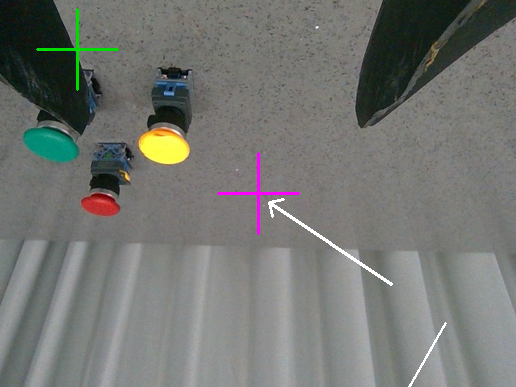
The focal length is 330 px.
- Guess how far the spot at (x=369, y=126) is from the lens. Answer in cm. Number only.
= 33.6
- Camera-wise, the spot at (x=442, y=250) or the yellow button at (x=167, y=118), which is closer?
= yellow button at (x=167, y=118)
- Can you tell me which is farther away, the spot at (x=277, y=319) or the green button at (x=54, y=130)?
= spot at (x=277, y=319)
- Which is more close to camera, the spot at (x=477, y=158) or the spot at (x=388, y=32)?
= spot at (x=388, y=32)
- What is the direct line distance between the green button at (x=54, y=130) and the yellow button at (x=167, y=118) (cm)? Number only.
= 8.3
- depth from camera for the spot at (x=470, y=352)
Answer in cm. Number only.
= 62.3
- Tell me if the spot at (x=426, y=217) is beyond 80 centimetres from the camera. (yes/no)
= No
